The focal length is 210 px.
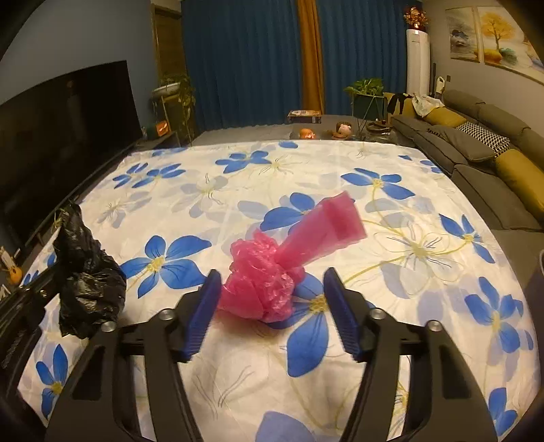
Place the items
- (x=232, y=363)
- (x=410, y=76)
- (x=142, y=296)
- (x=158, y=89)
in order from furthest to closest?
(x=410, y=76) > (x=158, y=89) > (x=142, y=296) > (x=232, y=363)

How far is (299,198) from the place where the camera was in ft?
0.863

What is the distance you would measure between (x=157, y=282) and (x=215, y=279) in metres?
0.109

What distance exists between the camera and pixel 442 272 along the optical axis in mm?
152

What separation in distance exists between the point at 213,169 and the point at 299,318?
0.290 m

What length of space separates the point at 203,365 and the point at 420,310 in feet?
0.571

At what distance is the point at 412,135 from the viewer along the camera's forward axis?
149.4 cm

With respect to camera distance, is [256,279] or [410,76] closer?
[256,279]

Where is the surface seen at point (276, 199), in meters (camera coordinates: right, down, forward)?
(0.008, -0.029, 0.264)

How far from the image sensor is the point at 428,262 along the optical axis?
0.164 meters

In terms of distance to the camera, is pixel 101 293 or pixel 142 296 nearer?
pixel 101 293

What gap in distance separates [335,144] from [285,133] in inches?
90.47

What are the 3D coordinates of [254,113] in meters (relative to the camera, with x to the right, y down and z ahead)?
(-0.229, -1.606, 2.805)

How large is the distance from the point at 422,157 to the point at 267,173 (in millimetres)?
341

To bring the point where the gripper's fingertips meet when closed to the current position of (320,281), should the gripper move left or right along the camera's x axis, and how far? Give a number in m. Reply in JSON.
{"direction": "right", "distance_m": 0.041}

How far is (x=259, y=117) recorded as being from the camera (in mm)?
2831

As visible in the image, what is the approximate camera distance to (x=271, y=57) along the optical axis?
2239 mm

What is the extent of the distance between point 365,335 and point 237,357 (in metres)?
0.097

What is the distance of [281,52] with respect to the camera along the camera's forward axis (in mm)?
2181

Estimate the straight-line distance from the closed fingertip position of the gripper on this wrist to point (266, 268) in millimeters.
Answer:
9

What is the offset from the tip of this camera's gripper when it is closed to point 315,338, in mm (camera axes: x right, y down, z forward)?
(31, 46, 1)

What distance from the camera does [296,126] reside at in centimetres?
140.1

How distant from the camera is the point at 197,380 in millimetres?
109

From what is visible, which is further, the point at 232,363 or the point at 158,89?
the point at 158,89

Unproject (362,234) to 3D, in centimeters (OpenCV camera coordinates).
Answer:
(6.1, 0.8, 13.0)

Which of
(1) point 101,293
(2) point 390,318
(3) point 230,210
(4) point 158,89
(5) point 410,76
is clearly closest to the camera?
(2) point 390,318

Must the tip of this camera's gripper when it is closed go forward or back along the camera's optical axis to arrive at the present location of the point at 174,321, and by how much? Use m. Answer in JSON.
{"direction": "back", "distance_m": 0.059}
